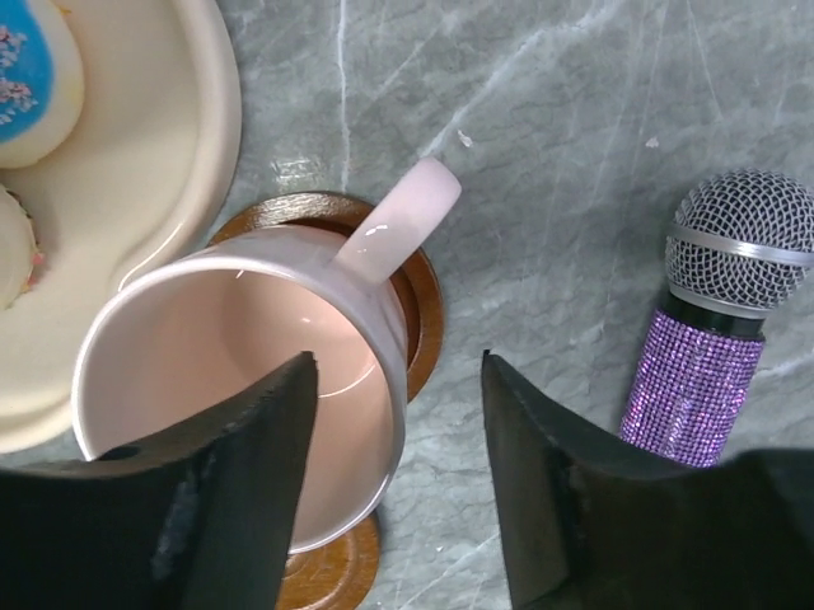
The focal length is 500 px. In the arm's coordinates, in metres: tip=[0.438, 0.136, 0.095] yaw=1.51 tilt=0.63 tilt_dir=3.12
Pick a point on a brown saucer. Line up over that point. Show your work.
Brown saucer: at (426, 299)
Spot straight below the gripper: (398, 364)
Gap right in the picture: about 0.008 m
Gap up in the picture: about 0.004 m
Picture right, in the arm's axes = (cos(yaw), sin(yaw)) = (cos(1.51), sin(1.51)) = (0.061, 0.998)
Picture up, in the arm's axes = (-sin(yaw), cos(yaw)) = (-0.998, 0.061)
Move = gap right * picture right + gap up * picture up = 0.008 * (0.061, 0.998) + 0.004 * (-0.998, 0.061) = (-0.004, 0.008) m
Goal = tip + move = (0.438, 0.136) + (-0.004, 0.008) = (0.434, 0.144) m
Distance to move = sqrt((-0.004)^2 + 0.008^2) = 0.009 m
Already lined up (within 0.02 m)? 0.009 < 0.02, so yes
